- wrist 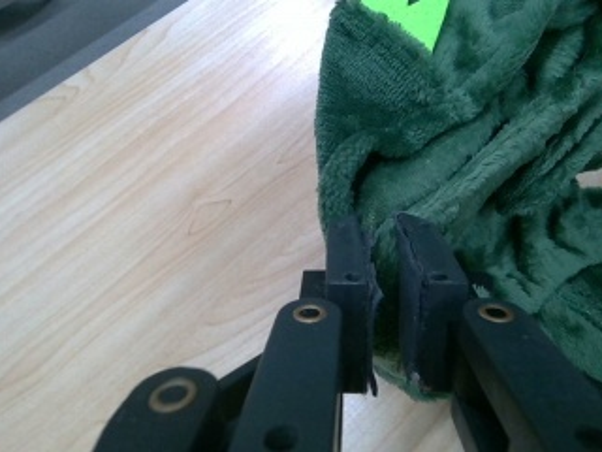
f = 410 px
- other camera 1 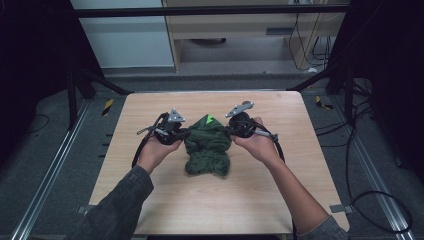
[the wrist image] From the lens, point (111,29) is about 51.4in away.
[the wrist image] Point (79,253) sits 10.0in from the camera.
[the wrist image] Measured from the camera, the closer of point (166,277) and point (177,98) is point (166,277).
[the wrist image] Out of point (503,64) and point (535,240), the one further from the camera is point (535,240).
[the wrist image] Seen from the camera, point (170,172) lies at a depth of 10.6in.
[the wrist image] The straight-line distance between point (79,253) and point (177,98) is 4.9in.
